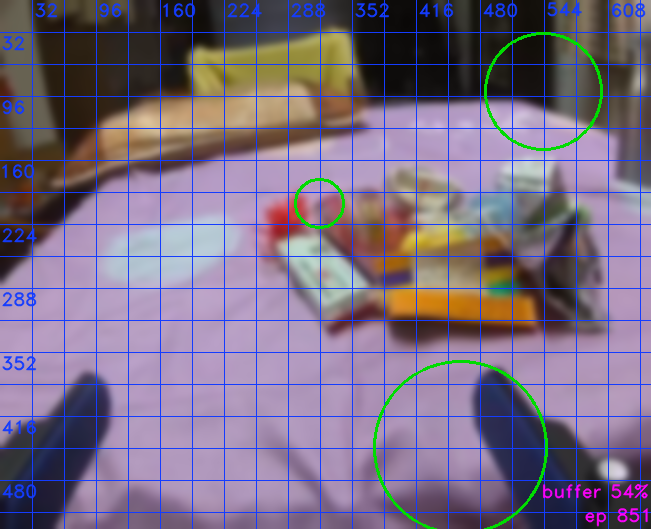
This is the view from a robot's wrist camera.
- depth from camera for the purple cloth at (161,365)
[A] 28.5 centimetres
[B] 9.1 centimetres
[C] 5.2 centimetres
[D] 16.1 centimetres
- A
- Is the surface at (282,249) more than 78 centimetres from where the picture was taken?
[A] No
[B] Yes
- A
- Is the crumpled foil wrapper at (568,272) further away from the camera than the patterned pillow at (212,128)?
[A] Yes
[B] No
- B
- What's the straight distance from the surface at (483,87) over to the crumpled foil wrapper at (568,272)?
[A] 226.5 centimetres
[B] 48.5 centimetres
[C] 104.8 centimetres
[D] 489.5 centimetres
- A
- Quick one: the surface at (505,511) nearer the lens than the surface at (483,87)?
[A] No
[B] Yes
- B
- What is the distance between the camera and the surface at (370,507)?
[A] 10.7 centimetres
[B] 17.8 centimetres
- B
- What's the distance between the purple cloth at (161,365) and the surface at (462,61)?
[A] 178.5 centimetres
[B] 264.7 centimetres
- B
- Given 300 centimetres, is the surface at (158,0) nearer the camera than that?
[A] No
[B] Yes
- A
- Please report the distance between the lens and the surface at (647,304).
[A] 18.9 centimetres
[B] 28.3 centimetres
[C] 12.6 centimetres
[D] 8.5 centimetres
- B
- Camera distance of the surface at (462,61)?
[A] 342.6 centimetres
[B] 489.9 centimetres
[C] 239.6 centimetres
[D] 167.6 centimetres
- C
